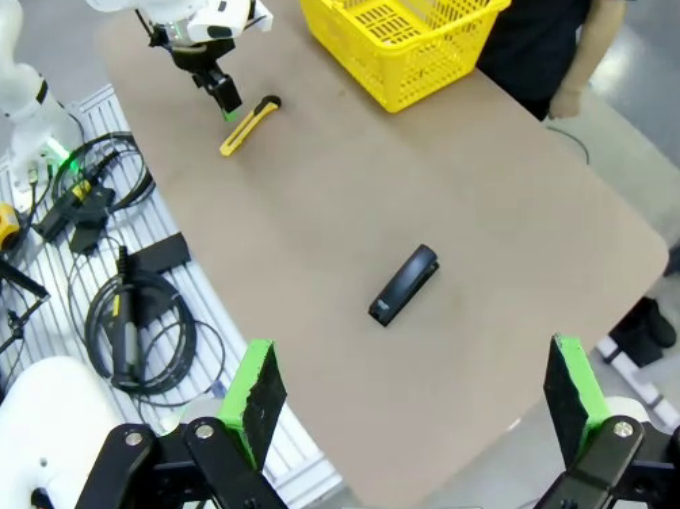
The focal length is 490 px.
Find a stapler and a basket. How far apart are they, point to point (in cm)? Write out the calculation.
Stapler: pixel (402, 283), depth ≈ 62.9 cm
Basket: pixel (435, 67), depth ≈ 77.4 cm
Difference in the image plane ≈ 32.6 cm
Depth difference = 77.4 - 62.9 = 14.5 cm
Total distance = sqrt(difference in the image plane^2 + depth difference^2) = sqrt(32.6^2 + 14.5^2) = 35.7 cm
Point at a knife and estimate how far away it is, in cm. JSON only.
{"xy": [247, 126], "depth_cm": 80.1}
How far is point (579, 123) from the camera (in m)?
2.044
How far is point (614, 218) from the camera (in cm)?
74.3
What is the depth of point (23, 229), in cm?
80.9
